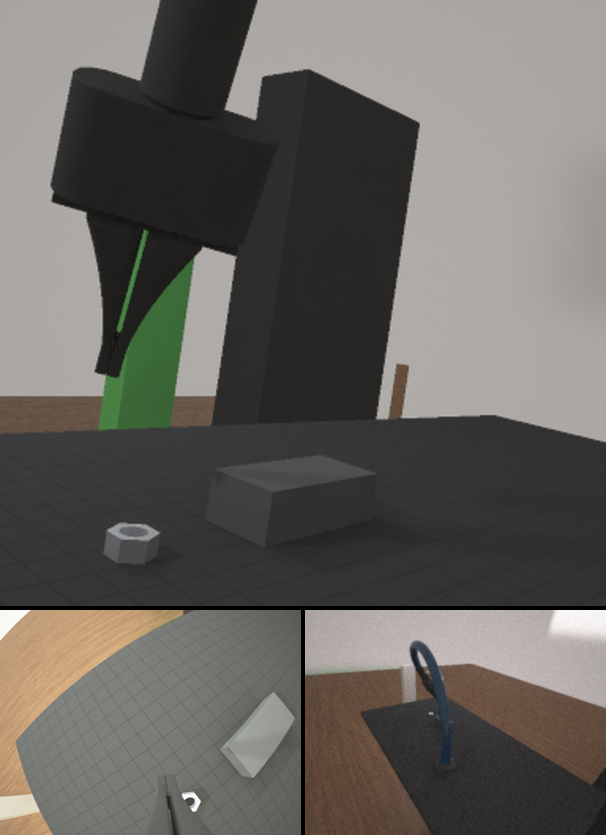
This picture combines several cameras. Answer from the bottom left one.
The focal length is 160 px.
Where is the nut at (196, 803) vertically relative to where my hand is pointing, in the wrist camera image?
=> down: 0.074 m
State whether the nut at (196, 803) appears left or right of the gripper.
=> right
Starting from the current fingertip position, how should the arm move in the gripper frame to reach the block at (259, 737)?
=> right: 0.131 m, up: 0.015 m, forward: 0.058 m
After a 0.02 m push forward along its pointing axis, is the end effector still shy of the nut at (196, 803)? (yes/no)
=> yes
